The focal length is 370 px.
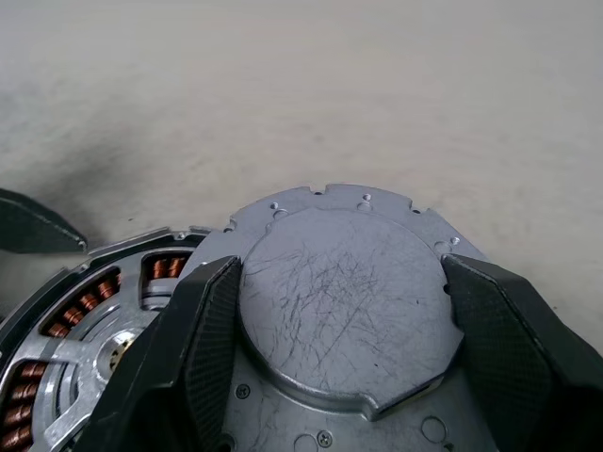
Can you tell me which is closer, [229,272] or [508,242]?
[229,272]

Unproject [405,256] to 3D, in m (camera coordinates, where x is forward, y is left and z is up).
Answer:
(0.102, -0.030, -0.008)

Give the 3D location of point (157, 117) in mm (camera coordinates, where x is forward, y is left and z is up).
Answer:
(213, 80, 63)

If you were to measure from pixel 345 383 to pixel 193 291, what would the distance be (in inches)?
1.47

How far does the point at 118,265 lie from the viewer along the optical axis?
12.0 centimetres

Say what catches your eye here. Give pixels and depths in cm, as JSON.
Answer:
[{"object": "lid", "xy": [343, 300], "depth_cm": 9.3}]

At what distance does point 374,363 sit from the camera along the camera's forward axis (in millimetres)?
81

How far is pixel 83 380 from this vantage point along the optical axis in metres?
0.097

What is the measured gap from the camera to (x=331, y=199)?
120 mm

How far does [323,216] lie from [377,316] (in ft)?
0.116

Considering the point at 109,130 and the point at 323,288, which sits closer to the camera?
the point at 323,288

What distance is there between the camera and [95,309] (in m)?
0.111

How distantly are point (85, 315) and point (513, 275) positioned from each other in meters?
0.115

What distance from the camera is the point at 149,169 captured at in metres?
0.185

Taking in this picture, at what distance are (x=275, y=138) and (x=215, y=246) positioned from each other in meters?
0.100

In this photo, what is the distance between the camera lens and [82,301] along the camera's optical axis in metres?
0.114

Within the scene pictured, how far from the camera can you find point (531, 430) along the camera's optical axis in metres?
0.062

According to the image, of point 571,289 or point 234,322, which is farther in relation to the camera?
point 571,289
